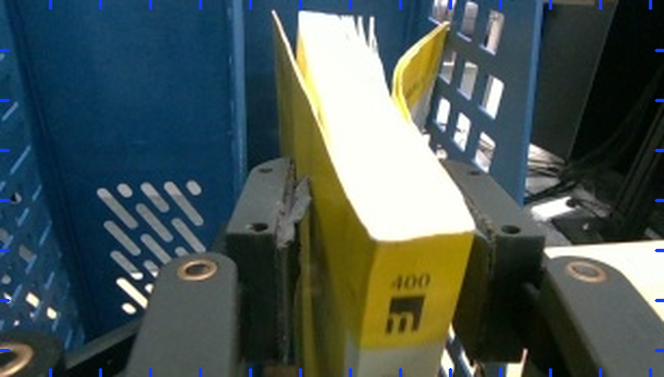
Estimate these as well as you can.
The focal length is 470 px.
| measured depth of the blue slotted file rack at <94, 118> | 20.7 centimeters |
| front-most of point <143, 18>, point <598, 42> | point <143, 18> |
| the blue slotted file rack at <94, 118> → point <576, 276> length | 20.1 centimeters |
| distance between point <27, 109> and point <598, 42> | 169.1 centimeters |
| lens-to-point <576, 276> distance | 7.3 centimeters |
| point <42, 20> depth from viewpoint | 18.4 centimeters |
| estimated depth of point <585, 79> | 158.9 centimeters |
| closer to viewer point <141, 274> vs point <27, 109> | point <27, 109> |
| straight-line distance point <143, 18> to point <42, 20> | 3.8 centimeters |
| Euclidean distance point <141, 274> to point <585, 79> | 169.5 centimeters |
